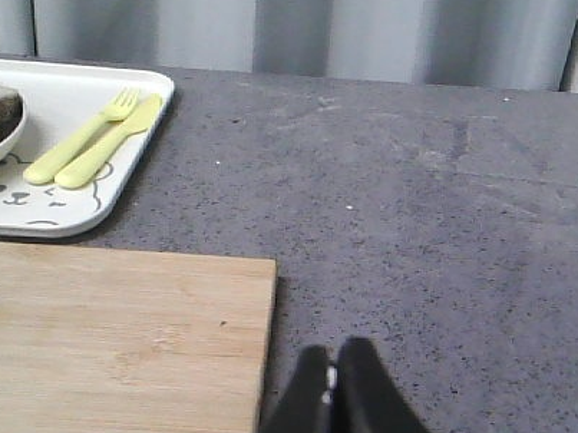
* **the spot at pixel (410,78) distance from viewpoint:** 74 cm
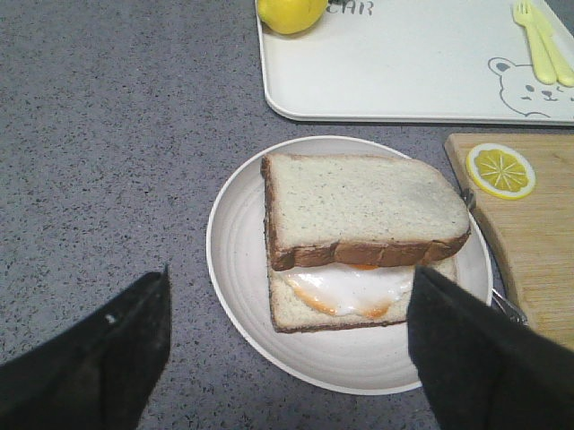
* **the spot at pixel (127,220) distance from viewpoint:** 33 cm
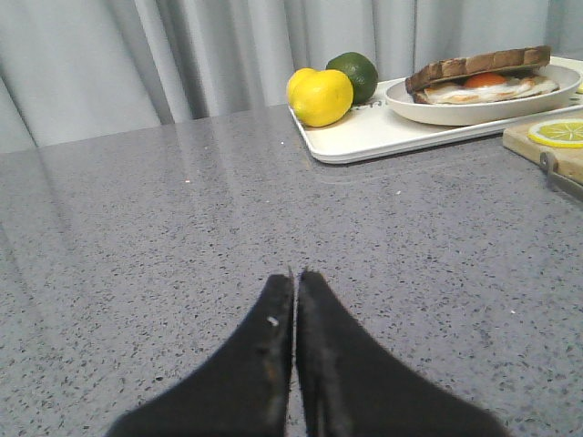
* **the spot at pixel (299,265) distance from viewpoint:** 28 cm
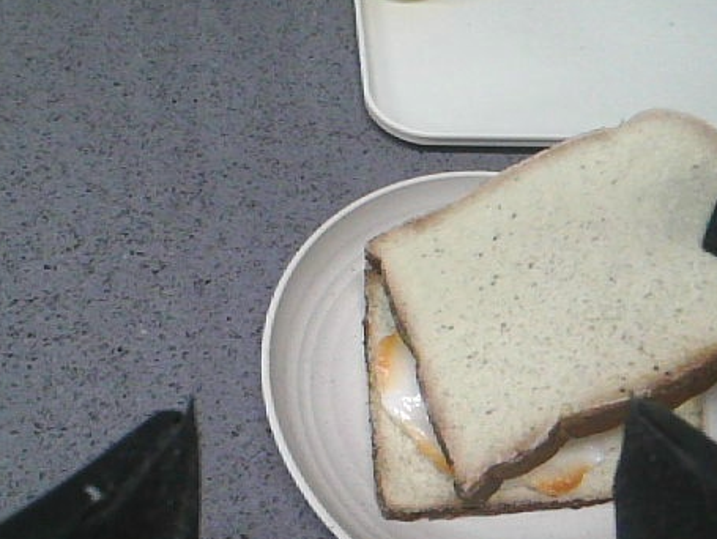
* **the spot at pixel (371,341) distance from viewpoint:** 31 cm
